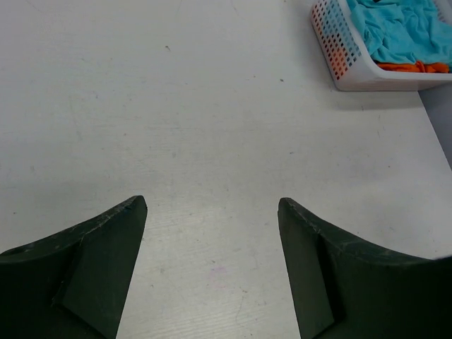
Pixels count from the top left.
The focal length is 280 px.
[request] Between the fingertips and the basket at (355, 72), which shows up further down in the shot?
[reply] The fingertips
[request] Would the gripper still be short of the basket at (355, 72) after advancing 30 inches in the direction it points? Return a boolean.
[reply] False
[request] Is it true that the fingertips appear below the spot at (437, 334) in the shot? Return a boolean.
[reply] False
